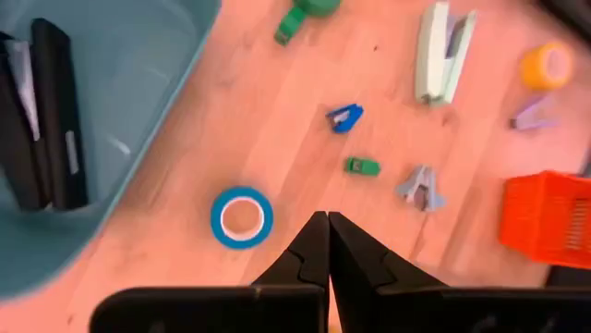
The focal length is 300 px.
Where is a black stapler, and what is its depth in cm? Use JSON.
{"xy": [46, 111], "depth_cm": 24.2}
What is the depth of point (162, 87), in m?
0.293
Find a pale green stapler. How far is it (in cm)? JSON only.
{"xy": [442, 59], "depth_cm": 35.1}
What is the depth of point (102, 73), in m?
0.279
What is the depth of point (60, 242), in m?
0.231
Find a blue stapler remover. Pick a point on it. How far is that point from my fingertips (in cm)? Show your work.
Where the fingertips would meet: pixel (325, 221), depth ≈ 11.0 cm
Blue stapler remover: pixel (343, 117), depth ≈ 33.1 cm
Forward = object depth - fingertip depth = 33.1 - 11.0 = 22.1 cm
Right of the fingertips ≈ 4.1 cm
Down from the fingertips ≈ -7.6 cm
Total distance = √(forward² + right² + down²) = √(22.1² + 4.1² + (-7.6)²) = 23.7 cm
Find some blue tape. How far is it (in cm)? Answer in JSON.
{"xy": [242, 217], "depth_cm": 30.7}
